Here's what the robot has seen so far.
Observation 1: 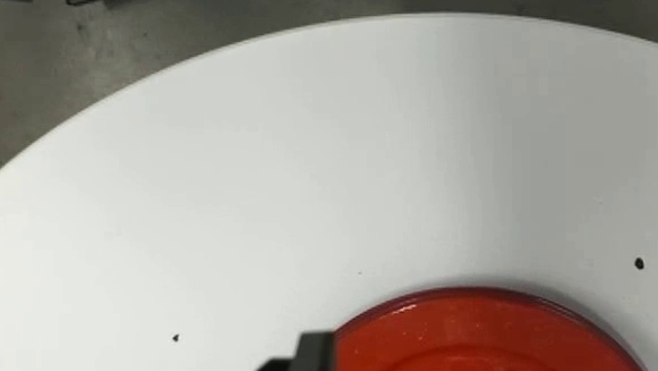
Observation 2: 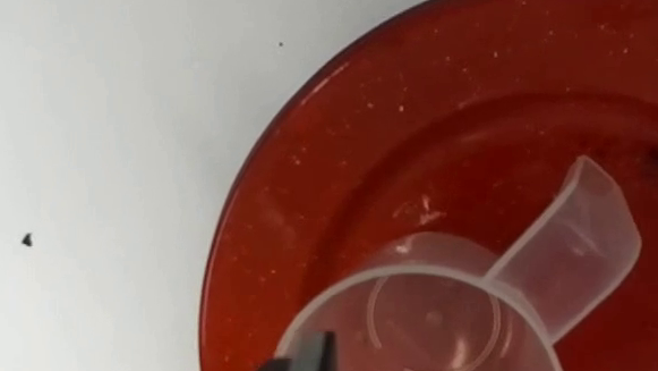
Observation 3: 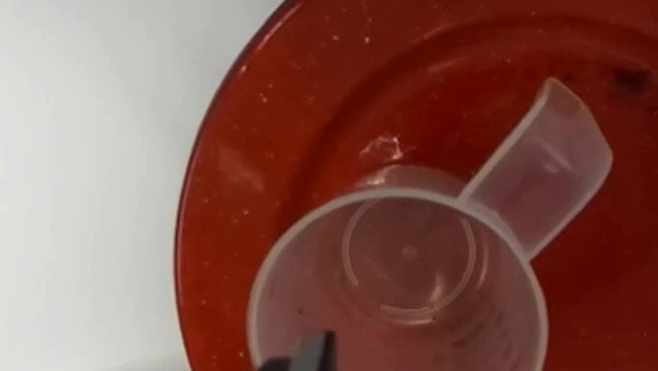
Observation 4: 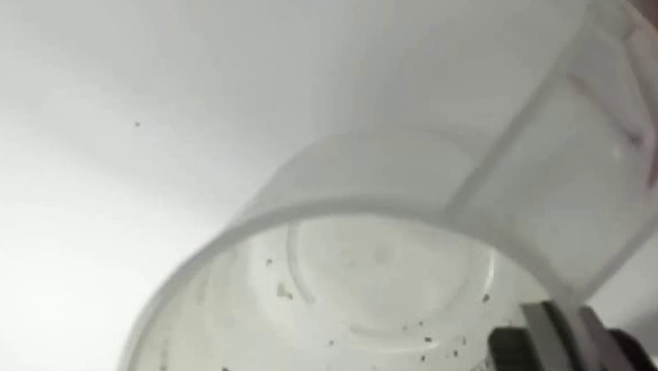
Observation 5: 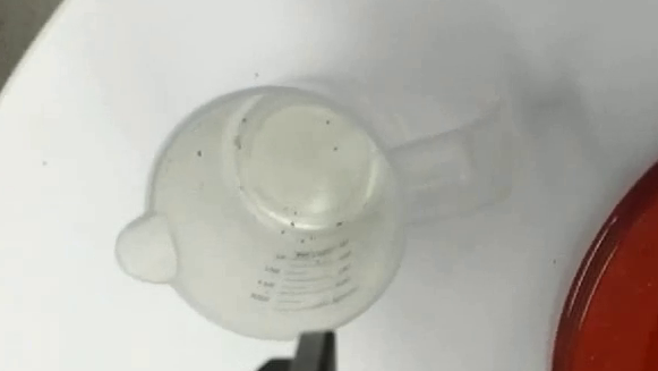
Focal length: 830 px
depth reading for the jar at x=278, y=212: 35.5 centimeters
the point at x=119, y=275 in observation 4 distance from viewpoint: 27.1 centimeters
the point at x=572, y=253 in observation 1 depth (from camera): 50.5 centimeters
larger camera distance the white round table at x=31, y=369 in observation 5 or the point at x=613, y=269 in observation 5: the white round table at x=31, y=369 in observation 5
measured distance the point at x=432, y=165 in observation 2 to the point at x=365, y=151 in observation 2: 2.4 centimeters
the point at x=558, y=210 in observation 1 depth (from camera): 50.3 centimeters
